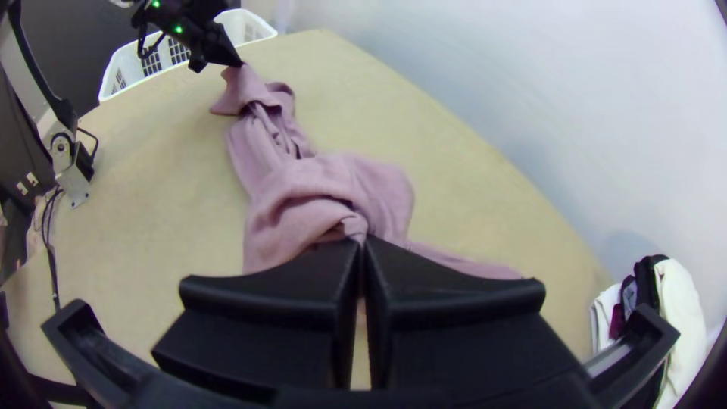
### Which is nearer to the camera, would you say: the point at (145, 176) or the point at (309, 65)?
The point at (145, 176)

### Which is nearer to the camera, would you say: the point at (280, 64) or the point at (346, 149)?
The point at (346, 149)

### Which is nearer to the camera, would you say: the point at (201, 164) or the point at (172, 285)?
The point at (172, 285)

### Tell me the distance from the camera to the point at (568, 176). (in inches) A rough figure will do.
16 inches

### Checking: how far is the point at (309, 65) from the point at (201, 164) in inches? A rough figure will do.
13 inches

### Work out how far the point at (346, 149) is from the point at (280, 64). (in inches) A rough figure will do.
12 inches

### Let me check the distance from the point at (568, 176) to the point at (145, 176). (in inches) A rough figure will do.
29 inches

